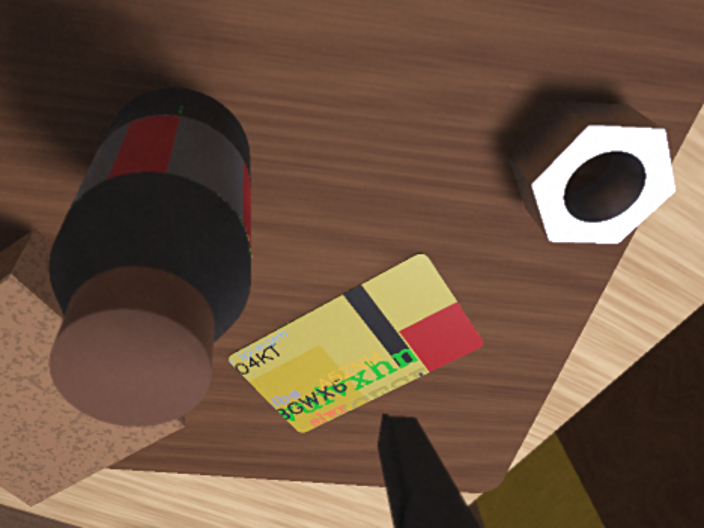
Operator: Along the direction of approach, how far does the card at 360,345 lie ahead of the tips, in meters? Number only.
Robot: 0.107
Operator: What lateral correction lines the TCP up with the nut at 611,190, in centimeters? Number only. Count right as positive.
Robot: +14.0
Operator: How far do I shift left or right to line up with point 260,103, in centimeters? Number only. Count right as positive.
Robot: +2.8
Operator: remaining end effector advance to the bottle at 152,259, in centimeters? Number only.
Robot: 2.2
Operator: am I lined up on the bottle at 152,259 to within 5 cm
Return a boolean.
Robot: True
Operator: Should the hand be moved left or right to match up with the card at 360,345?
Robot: right
